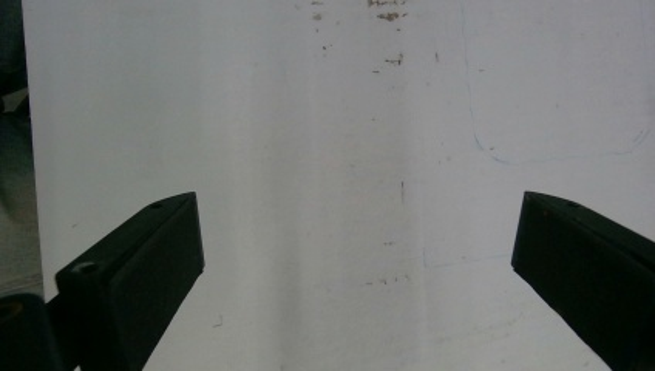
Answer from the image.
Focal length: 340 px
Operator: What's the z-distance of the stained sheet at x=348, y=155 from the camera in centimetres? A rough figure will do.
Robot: 24 cm
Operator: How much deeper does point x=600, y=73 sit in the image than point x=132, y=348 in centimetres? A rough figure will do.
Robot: 22 cm
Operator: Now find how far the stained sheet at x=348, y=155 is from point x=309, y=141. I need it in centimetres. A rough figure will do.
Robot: 3 cm
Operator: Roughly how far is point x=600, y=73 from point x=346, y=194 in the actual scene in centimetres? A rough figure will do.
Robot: 25 cm
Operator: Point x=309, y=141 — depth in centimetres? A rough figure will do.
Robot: 24 cm
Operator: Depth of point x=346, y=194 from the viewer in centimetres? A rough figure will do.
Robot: 24 cm
